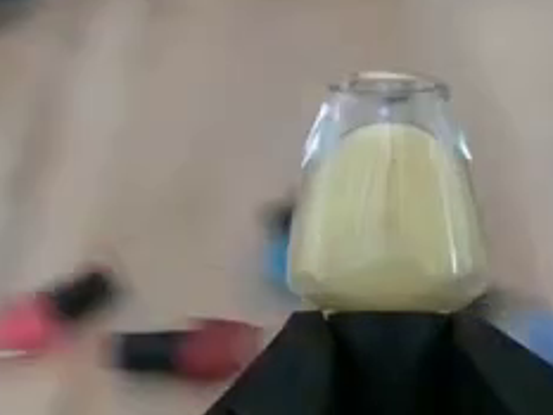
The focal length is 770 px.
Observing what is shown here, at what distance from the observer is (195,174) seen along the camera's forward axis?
0.385m

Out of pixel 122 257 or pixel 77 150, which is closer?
pixel 122 257

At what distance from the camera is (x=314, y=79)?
1.367ft

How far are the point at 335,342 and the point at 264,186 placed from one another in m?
0.276

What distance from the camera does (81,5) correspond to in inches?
21.09

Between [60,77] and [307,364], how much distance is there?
42.6 cm

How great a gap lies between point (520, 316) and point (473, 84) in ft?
0.474

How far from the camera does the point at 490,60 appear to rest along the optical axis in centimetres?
39.4

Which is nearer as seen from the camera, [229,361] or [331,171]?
[331,171]

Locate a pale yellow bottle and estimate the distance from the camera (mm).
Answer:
(388, 219), 98 mm

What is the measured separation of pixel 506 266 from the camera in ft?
0.996

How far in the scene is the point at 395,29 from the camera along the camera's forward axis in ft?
1.421

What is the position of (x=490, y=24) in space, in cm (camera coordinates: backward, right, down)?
(-41.4, 11.7, -10.0)

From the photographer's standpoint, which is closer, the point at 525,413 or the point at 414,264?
the point at 525,413

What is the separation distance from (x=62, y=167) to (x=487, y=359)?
358 mm

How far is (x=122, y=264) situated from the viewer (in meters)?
0.354

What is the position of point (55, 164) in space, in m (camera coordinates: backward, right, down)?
(-0.418, -0.119, -0.023)

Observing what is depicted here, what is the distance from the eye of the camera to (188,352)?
294 millimetres
